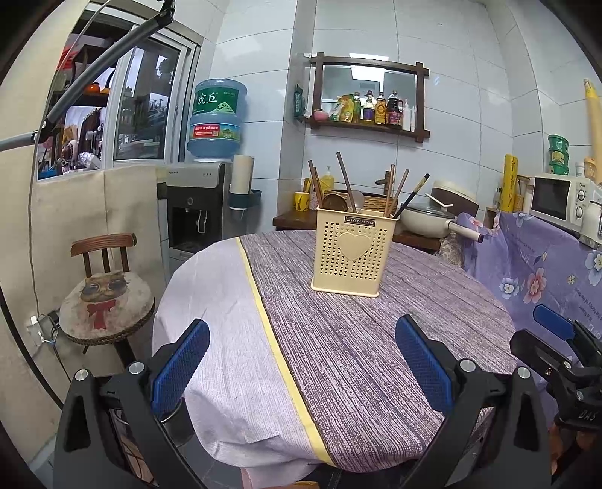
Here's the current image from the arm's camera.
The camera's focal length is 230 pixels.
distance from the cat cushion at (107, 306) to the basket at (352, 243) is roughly 0.603 meters
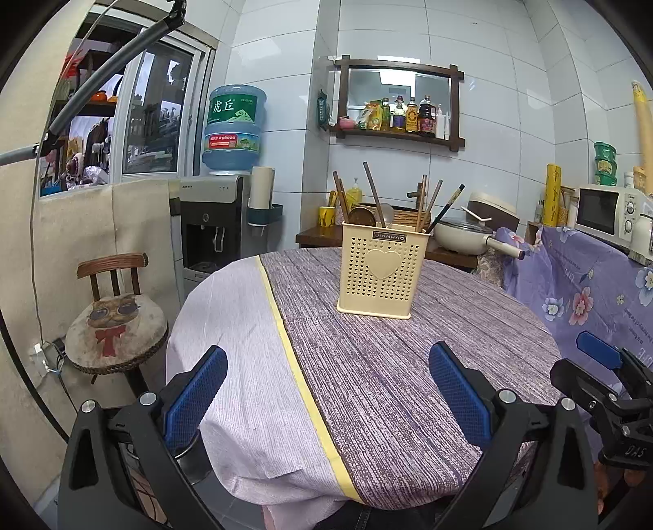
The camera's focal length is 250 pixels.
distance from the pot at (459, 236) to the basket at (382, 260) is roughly 0.685 meters
